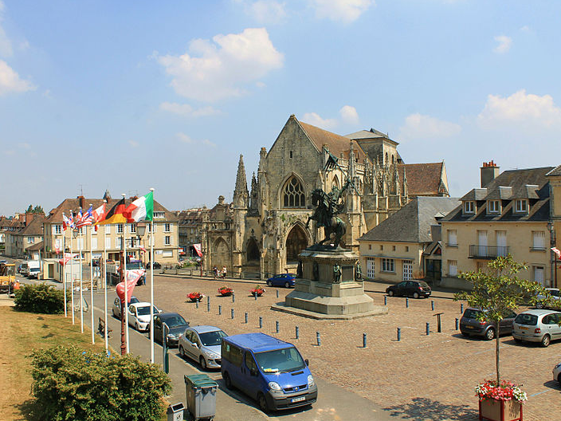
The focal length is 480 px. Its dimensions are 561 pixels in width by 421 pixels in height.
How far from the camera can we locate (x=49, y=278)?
149 ft

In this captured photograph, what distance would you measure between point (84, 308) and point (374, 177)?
29153 millimetres

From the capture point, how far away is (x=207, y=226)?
47177 millimetres

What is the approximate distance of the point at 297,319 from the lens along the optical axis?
23209 millimetres

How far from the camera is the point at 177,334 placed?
60.9ft

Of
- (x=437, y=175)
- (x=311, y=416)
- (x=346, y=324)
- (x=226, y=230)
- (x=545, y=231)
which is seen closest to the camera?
(x=311, y=416)

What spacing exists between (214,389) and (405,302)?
19752 mm

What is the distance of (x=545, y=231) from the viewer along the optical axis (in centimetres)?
2861

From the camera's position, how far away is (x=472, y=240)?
32.6 m

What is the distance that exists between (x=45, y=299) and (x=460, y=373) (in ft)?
62.6

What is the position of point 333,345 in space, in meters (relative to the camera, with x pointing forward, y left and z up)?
(17.76, -1.97, -5.01)

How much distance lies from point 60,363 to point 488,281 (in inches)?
374

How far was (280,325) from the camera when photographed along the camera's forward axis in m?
21.8

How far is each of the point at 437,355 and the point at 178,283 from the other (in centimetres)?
2935

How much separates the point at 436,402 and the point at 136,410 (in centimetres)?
697

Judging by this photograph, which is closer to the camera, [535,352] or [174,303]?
[535,352]

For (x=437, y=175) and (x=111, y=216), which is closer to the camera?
(x=111, y=216)

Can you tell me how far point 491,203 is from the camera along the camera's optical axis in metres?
32.1

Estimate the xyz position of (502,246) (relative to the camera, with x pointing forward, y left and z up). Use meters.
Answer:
(30.84, -14.29, -2.33)

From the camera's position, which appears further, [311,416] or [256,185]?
[256,185]

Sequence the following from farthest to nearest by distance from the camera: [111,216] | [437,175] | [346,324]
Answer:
[437,175]
[346,324]
[111,216]

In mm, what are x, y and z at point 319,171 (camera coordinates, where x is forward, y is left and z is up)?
(43878, -3616, 3543)

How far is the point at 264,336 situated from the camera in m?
13.6
